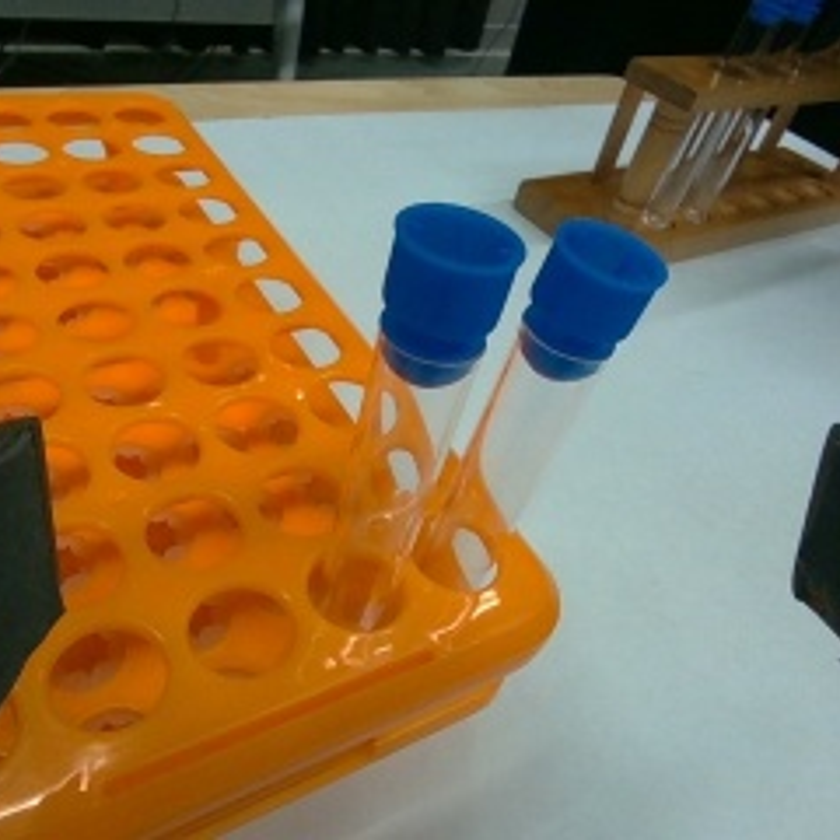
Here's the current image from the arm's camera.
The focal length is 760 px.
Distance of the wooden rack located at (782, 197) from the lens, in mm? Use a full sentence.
The depth of the wooden rack located at (782, 197) is 424 millimeters.
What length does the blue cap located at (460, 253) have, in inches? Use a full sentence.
In real life, the blue cap located at (460, 253) is about 0.9 inches long.
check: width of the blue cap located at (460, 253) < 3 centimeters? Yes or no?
yes
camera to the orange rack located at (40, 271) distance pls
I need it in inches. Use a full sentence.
Along the camera's viewing axis, the orange rack located at (40, 271) is 7.7 inches out.
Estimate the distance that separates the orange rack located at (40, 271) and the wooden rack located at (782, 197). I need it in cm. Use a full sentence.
The vector from the orange rack located at (40, 271) to the wooden rack located at (782, 197) has a length of 40.4 centimeters.
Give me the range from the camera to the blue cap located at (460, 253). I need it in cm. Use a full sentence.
Looking through the camera, the blue cap located at (460, 253) is about 9.0 centimeters away.
